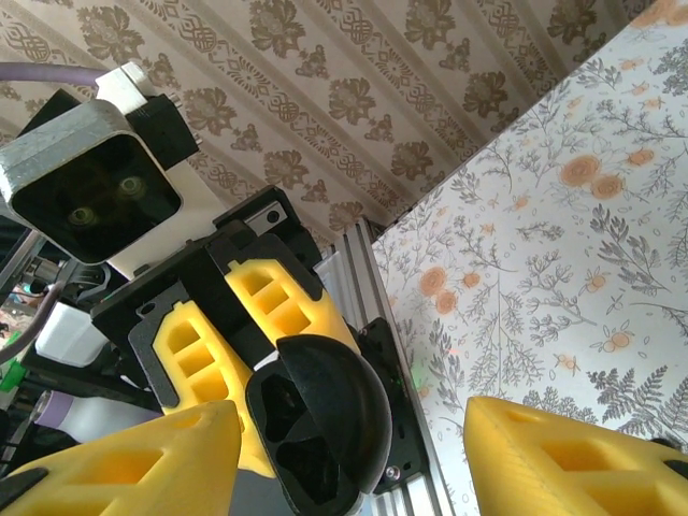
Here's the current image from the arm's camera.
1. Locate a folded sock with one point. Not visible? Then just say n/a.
n/a
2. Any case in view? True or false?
True
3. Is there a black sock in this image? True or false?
False
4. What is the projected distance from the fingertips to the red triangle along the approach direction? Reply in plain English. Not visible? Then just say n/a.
n/a
